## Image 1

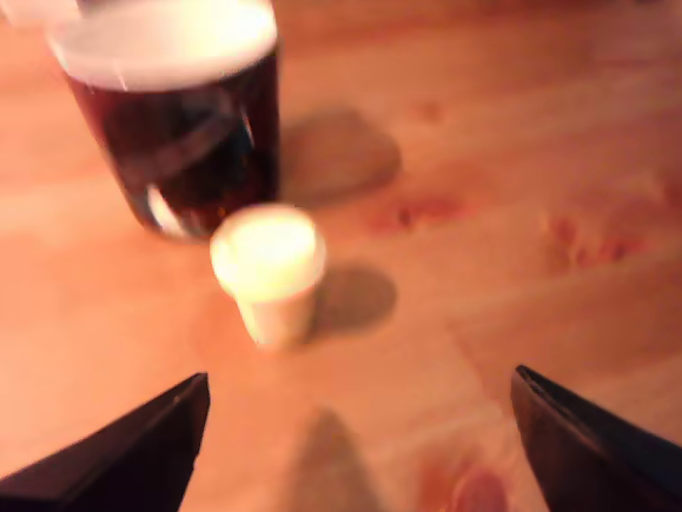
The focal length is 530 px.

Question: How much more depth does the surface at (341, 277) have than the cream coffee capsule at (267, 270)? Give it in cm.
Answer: 5.8

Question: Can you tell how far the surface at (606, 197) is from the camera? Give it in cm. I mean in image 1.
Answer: 25.5

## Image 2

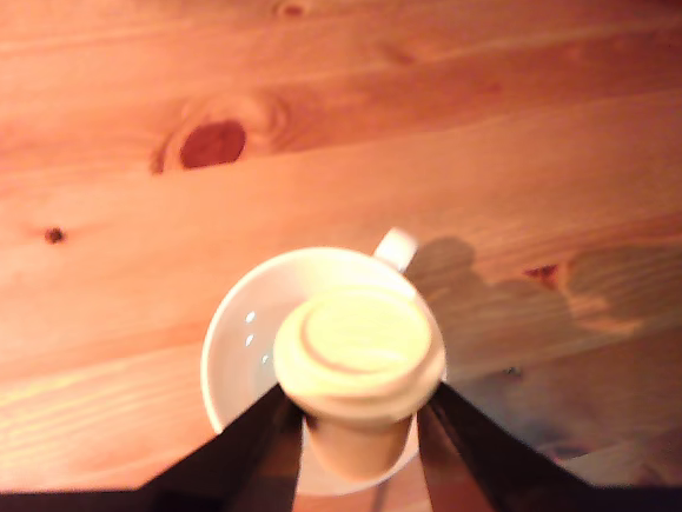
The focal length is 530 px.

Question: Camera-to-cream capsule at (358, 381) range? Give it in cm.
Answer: 9.7

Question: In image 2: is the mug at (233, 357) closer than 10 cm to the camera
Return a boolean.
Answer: False

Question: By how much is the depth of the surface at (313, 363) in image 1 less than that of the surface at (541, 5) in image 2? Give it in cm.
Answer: 16.3

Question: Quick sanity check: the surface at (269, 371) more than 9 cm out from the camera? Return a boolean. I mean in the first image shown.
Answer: True

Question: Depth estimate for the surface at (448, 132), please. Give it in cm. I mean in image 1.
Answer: 29.6

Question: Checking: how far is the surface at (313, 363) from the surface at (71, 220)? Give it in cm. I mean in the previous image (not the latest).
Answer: 13.7

